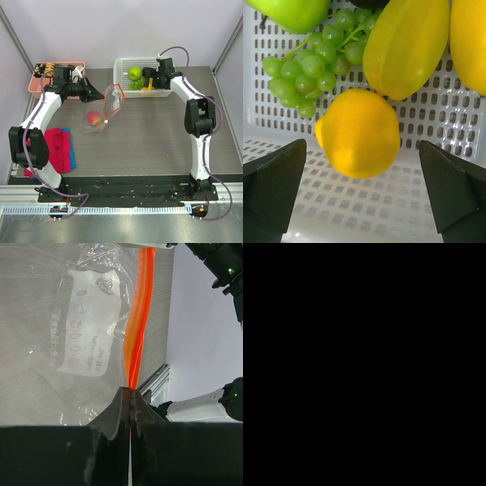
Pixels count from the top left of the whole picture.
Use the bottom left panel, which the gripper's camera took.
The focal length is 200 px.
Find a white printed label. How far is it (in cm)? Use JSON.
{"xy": [90, 324], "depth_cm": 41.7}
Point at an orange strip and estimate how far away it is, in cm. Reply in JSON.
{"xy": [140, 319], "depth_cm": 14.8}
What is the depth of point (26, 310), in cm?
29.0
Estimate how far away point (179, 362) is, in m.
0.914
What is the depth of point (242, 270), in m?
0.308
